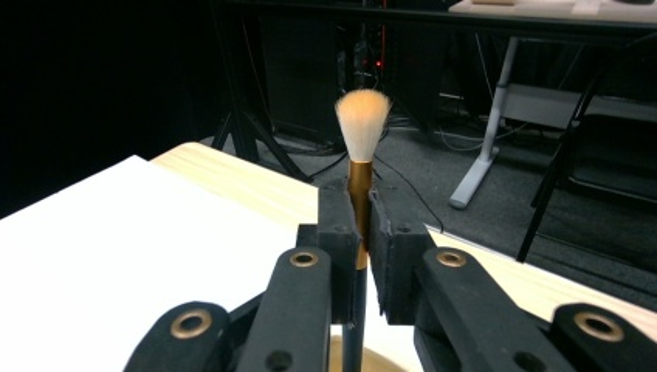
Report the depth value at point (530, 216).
The depth is 1.3 m.
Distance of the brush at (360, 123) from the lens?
Depth: 0.1 m.
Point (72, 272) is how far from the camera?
Close to 0.4 m.
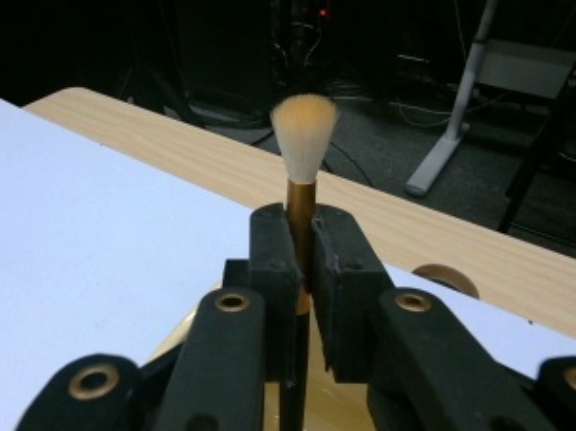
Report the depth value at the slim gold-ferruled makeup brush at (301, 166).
The depth is 0.1 m.
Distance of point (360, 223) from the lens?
Depth: 0.4 m.
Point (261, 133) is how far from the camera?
Close to 1.6 m.
